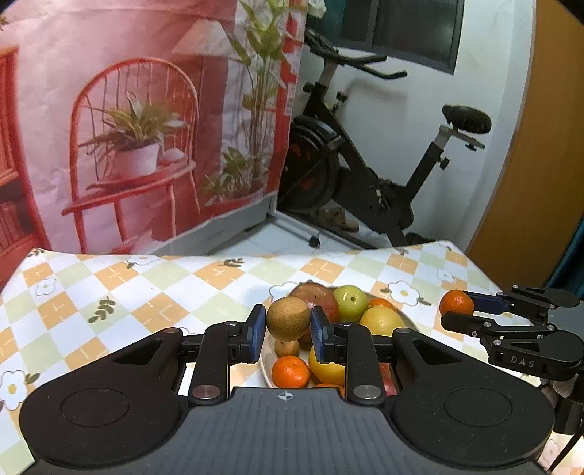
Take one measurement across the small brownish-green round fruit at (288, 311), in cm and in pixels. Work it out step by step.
Physical size ≈ 2.6 cm
Endpoints: (288, 296), (288, 341)
Apparent size = 341 − 296 = 45 px
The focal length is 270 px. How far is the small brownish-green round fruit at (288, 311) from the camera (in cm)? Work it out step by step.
Distance = focal length × physical size ÷ apparent size = 270 × 2.6 ÷ 45 = 15.6 cm
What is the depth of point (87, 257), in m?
0.38
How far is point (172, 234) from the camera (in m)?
0.89
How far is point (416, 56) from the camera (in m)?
1.07
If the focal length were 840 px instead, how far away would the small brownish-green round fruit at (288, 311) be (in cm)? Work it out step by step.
Distance = focal length × physical size ÷ apparent size = 840 × 2.6 ÷ 45 = 48.5 cm
